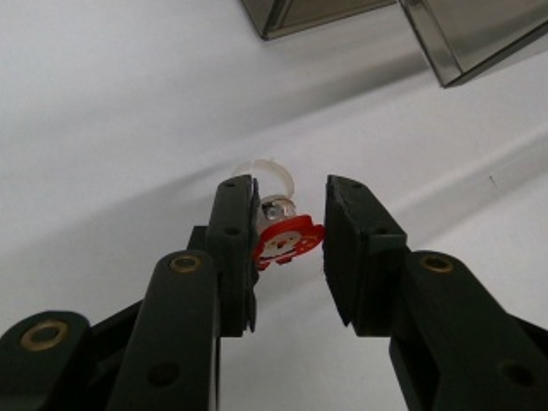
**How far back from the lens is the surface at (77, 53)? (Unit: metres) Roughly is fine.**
0.13 m

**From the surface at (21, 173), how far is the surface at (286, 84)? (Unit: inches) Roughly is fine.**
4 in

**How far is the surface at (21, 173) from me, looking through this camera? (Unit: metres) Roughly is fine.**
0.12 m

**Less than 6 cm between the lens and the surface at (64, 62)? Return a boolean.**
false

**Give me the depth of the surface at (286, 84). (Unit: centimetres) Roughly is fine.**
16 cm

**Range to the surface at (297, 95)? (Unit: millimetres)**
158 mm

